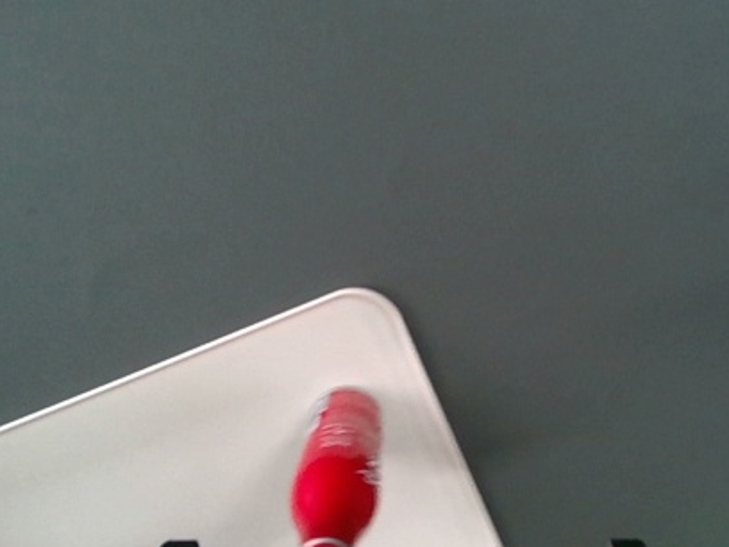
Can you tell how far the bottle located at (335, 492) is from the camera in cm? 33.5 centimeters.
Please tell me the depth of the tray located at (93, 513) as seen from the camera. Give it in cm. 49.6 centimeters.
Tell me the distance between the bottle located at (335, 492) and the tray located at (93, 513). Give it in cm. 24.6 centimeters.
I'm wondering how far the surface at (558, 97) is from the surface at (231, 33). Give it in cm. 20.4 centimeters.
